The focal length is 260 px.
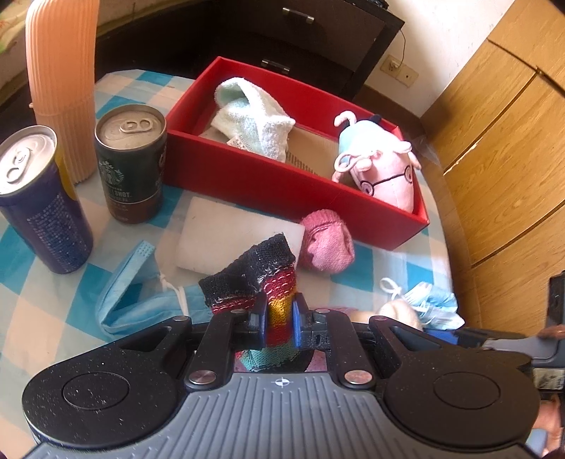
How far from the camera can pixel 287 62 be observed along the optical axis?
2.214 feet

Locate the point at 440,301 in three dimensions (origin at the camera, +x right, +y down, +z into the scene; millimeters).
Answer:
(191, 75, 272)

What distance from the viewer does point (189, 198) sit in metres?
0.250

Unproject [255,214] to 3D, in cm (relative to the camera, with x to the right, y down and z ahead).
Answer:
(-2.2, -2.0, 21.7)

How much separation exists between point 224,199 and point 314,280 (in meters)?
0.121

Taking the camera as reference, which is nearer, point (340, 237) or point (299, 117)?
point (340, 237)

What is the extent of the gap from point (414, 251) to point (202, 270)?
276 mm

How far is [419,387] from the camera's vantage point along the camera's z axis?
0.054m

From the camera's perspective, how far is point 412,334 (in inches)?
3.19

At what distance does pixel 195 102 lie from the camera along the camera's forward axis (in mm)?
254

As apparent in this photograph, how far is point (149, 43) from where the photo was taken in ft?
1.346

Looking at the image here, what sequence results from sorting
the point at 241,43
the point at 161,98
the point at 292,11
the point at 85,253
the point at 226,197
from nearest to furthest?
1. the point at 85,253
2. the point at 226,197
3. the point at 161,98
4. the point at 292,11
5. the point at 241,43

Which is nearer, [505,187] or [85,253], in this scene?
[85,253]

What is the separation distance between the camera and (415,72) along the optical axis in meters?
0.917

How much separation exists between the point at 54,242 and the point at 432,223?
0.467 m

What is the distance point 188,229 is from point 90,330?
11.8 cm

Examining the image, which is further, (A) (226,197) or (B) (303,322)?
(A) (226,197)

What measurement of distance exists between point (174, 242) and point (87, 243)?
7.9 centimetres

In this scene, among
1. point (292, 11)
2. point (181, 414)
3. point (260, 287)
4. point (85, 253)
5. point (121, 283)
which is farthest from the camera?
point (292, 11)

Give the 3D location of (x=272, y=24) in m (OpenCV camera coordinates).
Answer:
(-0.026, -0.611, 0.568)

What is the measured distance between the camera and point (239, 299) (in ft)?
0.428

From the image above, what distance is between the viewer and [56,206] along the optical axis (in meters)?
0.113

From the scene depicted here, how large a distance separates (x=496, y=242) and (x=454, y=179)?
32.7 cm
